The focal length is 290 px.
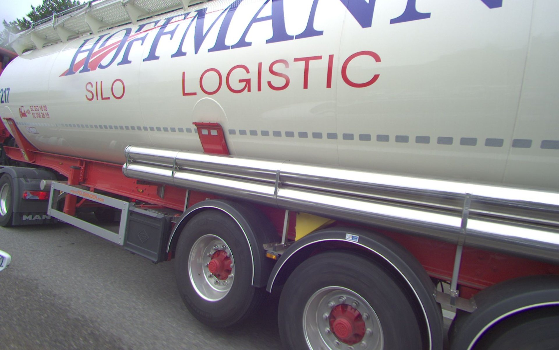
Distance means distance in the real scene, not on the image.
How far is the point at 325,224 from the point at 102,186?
3597 millimetres

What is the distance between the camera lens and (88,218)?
5407 millimetres

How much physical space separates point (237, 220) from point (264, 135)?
3.23 ft

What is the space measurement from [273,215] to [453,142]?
1.68 meters

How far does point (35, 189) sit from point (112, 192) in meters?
1.53

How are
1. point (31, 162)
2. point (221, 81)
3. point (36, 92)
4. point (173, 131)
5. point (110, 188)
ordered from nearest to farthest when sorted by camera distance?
1. point (221, 81)
2. point (173, 131)
3. point (110, 188)
4. point (36, 92)
5. point (31, 162)

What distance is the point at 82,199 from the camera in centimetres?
393

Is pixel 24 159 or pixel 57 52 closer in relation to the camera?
pixel 57 52

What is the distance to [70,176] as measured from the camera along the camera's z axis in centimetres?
590

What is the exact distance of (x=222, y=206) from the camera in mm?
3326

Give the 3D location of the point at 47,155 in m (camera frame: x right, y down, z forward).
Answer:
(-4.63, -0.53, 5.71)

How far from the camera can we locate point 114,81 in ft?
12.0

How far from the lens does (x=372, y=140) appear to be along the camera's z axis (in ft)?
7.24

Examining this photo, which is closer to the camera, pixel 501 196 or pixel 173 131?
pixel 501 196

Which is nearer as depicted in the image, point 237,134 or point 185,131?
point 237,134

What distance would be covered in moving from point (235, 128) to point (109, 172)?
2872 millimetres

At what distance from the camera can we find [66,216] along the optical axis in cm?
498

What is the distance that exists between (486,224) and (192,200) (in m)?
3.44

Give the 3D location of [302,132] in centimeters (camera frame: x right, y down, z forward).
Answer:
(18, -39, 235)

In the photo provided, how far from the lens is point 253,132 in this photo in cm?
264

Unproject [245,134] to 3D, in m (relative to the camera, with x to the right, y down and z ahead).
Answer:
(-0.33, -0.44, 2.73)

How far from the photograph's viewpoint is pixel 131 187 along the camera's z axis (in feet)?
14.0

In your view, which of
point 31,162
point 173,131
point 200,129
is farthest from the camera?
point 31,162
